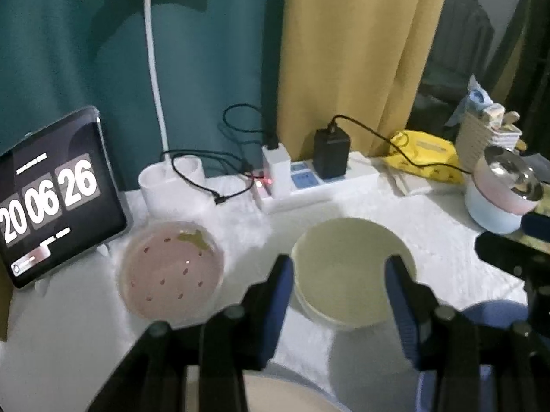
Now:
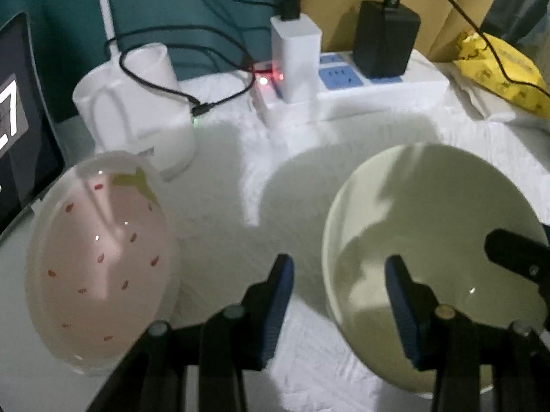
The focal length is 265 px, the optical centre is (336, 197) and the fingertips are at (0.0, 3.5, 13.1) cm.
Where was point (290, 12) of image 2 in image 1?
[273, 144]
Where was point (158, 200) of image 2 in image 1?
[212, 248]
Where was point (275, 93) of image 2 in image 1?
[266, 192]
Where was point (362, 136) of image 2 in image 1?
[321, 215]
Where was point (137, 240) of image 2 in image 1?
[189, 272]
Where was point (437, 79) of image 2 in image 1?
[370, 173]
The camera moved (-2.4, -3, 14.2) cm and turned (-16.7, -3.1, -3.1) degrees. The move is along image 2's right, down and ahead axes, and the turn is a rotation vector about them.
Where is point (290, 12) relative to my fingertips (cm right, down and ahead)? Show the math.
Match in image 1: (273, 144)
Lens distortion: too large to triangulate
Estimated depth ~ 15.3 cm
Right of the camera ~ -3.3 cm
Down from the camera ~ -13.1 cm
From the fingertips = (right, down, depth) - fingertips = (-3.3, -13.1, 15.3) - (0.0, 3.5, 13.1) = (-3.3, -16.6, 2.2) cm
Between the fingers? no
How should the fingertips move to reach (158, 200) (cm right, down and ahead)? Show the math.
Match in image 1: (212, 248)
Lens distortion: too large to triangulate
Estimated depth ~ 11.1 cm
Right of the camera ~ -8.9 cm
Down from the camera ~ 0.2 cm
From the fingertips = (right, down, depth) - fingertips = (-8.9, 0.2, 11.1) - (0.0, 3.5, 13.1) = (-8.9, -3.3, -2.0) cm
Between the fingers? no
